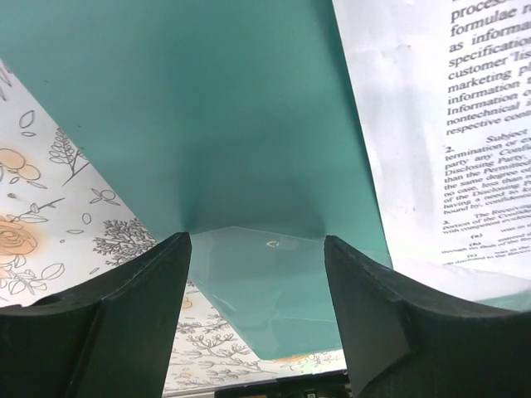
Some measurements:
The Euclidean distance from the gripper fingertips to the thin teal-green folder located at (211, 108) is 6.5 centimeters.
